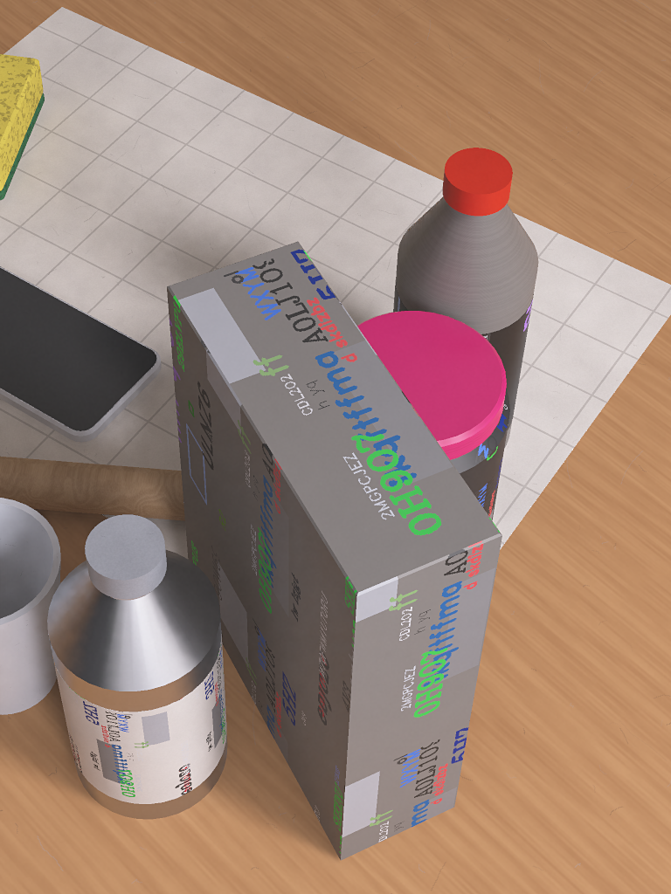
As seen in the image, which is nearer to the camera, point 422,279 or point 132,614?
point 132,614

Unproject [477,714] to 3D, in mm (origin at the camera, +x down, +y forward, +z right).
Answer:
(123, 777, 65)

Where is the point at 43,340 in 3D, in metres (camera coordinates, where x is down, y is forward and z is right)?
(-0.057, 0.901, -0.156)

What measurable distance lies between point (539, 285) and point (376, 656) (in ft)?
1.284

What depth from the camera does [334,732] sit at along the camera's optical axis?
66.1 centimetres

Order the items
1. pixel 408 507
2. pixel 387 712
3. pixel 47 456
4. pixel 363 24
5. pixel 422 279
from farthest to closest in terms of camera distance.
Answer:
pixel 363 24, pixel 47 456, pixel 422 279, pixel 387 712, pixel 408 507

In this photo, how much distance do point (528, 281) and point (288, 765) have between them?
0.802 ft

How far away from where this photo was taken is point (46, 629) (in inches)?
28.74

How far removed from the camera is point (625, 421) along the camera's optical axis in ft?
2.910

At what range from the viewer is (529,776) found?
2.488 ft

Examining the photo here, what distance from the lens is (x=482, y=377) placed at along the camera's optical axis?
29.14 inches

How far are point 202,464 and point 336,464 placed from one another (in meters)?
0.117

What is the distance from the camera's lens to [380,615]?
58.4 cm

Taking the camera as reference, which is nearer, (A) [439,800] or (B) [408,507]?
(B) [408,507]

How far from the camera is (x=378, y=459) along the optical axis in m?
0.601

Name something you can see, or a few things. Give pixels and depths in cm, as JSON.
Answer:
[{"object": "box", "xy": [329, 544], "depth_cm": 57.8}]

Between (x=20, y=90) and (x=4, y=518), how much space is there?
1.138 feet

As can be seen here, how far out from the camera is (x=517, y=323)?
78.8 cm
